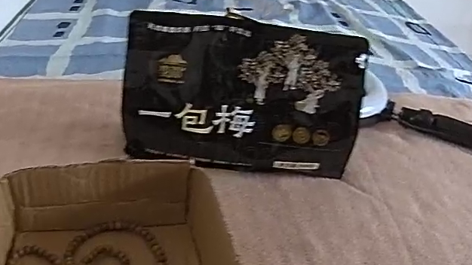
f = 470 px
Measured across, the black snack bag comes to 146 mm.
Of the cardboard box at (47, 204) and the black snack bag, the one with the larger depth is the black snack bag.
The actual distance between the cardboard box at (47, 204) and the black snack bag at (236, 92) is close to 205 mm.
Judging from the image, the black snack bag is about 231 mm long.
